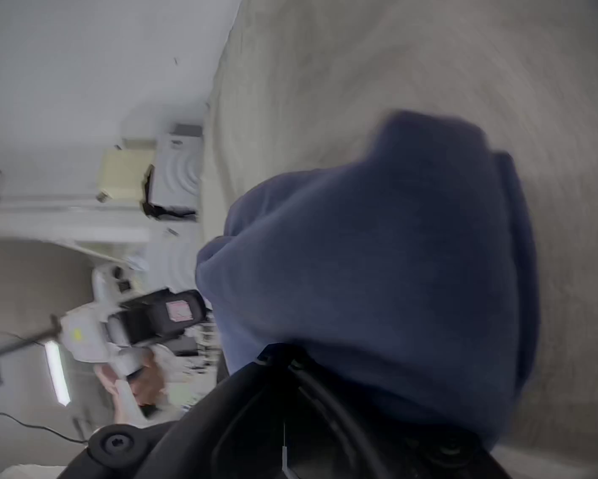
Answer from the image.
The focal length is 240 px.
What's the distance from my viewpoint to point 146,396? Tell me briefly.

I'd estimate 9.1in.

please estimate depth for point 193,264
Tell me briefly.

It's about 55.7in away.

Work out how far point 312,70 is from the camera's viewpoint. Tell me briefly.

It's roughly 4.7in from the lens.

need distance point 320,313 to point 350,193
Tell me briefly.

Around 1.8in.

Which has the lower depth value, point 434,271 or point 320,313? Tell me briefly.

Point 434,271 is closer.

